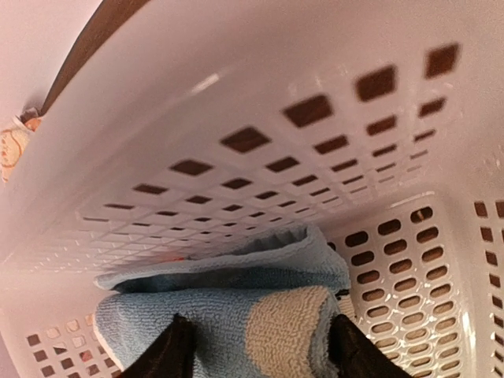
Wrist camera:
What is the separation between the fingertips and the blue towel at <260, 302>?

My estimate: 0.024 meters.

